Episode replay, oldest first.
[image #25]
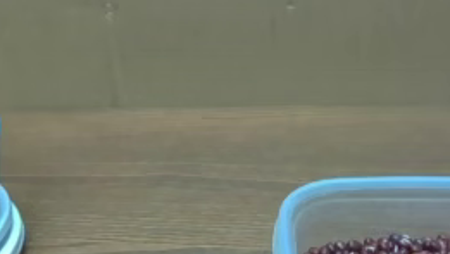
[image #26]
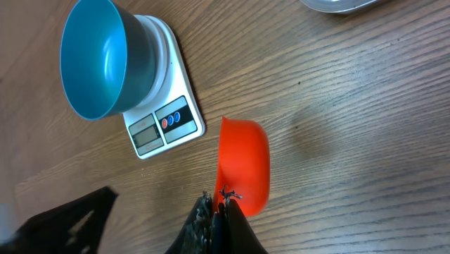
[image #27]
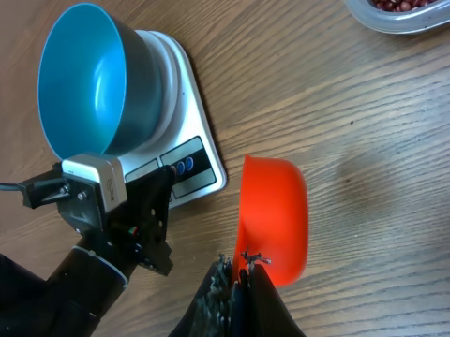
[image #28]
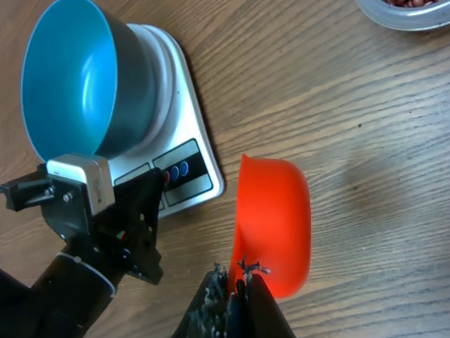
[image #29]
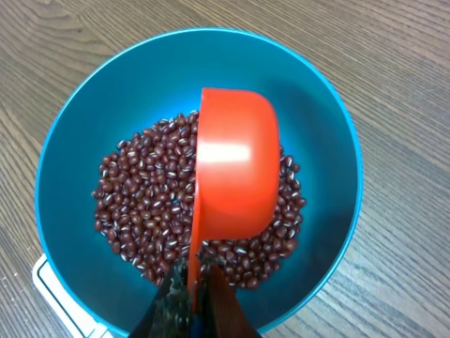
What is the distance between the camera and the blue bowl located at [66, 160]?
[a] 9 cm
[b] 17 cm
b
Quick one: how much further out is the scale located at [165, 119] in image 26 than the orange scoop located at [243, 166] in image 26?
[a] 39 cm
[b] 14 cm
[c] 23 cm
c
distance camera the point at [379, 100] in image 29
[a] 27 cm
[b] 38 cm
a
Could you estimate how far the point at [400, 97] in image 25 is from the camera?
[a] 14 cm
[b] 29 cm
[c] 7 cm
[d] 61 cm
d
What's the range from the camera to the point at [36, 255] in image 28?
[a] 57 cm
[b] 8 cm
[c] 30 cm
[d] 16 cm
a
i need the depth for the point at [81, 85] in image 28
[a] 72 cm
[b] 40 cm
b
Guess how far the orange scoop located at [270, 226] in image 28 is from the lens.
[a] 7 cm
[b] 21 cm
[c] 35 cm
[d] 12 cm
d
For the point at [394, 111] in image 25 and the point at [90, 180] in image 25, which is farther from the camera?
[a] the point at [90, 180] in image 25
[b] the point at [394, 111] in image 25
b
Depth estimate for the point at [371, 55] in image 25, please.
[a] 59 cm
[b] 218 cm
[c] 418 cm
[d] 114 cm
a
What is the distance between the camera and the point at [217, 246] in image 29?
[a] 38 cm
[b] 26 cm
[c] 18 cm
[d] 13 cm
c
